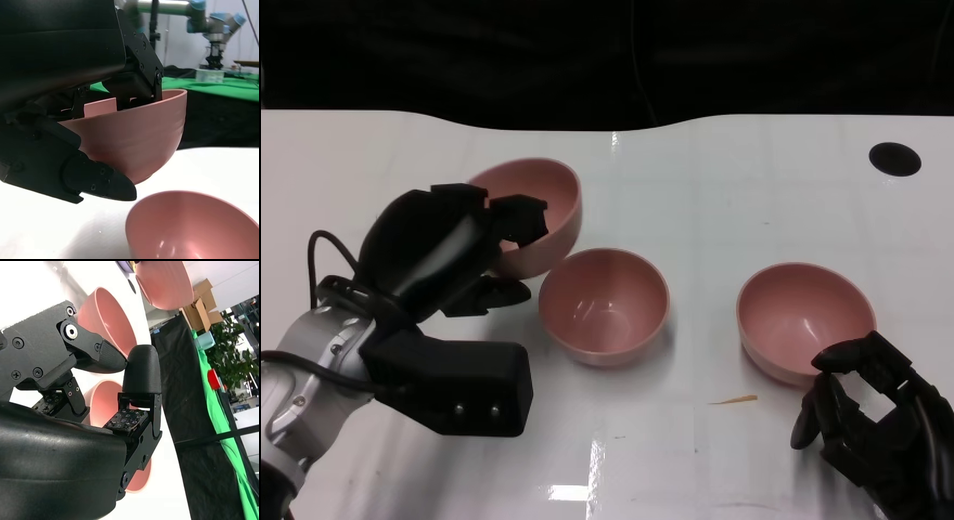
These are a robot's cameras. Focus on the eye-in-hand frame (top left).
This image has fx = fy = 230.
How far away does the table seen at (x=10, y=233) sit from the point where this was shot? Depth: 26.4 centimetres.
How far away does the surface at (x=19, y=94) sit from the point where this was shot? Depth: 6.3 centimetres.
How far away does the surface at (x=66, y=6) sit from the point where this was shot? Depth: 7.0 centimetres.
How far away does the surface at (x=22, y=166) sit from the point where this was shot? Depth: 8.5 centimetres.
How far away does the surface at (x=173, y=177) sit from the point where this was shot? Depth: 41.1 centimetres.
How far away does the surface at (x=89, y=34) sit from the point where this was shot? Depth: 7.7 centimetres.
